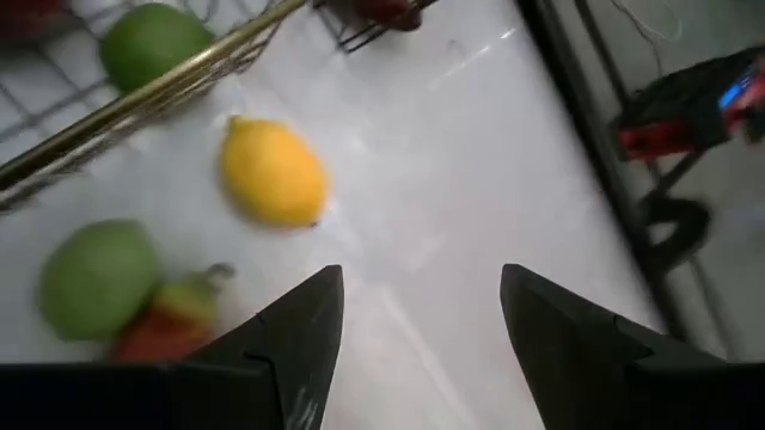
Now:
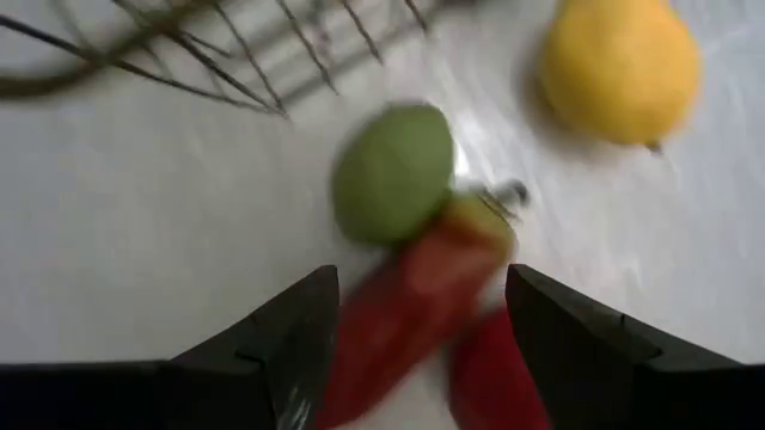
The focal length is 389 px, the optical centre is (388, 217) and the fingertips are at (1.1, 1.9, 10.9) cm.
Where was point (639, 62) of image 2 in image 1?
[282, 175]
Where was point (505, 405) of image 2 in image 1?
out of view
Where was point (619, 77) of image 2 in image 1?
[269, 189]
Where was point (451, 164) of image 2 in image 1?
[155, 262]
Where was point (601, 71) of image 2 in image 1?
[255, 186]
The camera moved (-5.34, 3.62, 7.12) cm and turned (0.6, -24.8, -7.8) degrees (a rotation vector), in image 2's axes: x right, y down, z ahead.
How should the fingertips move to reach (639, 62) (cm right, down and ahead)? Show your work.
Match in image 1: (282, 175)
Lens distortion: small
Corrected for the turn = (282, 175) rotated by (-0.6, 24.8, 7.8) degrees = (459, 178)
Shift in x = 459 - 639 = -180 px
Pixels from centre = 459 - 388 = 71 px
Depth = (focal length * move right - pixels from centre * move ahead) / shift = (389 * (-5.34) - 71 * 7.12) / (-180) = (-2077.26 - 505.52) / (-180) = -2582.78 / (-180) = 14.3 cm
Right of the camera = (x - centre x) * depth / focal length = (639 - 388) * 14.3 / 389 = 9.2 cm
Down from the camera = (y - centre y) * depth / focal length = (62 - 217) * 14.3 / 389 = -5.7 cm
From the fingertips = (right, down, depth) - fingertips = (9.2, -5.7, 14.3) - (1.1, 1.9, 10.9) = (8.1, -7.6, 3.4) cm
Would the fingertips close on that exact spot? no
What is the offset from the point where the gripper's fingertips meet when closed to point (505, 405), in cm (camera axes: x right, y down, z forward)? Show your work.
Match in image 1: out of view, so can't triangulate
Depth ≈ 13.8 cm
Right of the camera = (x - centre x) * depth / focal length = (505 - 388) * 13.8 / 389 = 4.2 cm
Down from the camera = (y - centre y) * depth / focal length = (405 - 217) * 13.8 / 389 = 6.7 cm
From the fingertips = (right, down, depth) - fingertips = (4.2, 6.7, 13.8) - (1.1, 1.9, 10.9) = (3.1, 4.8, 2.9) cm
Would the fingertips close on that exact spot? no
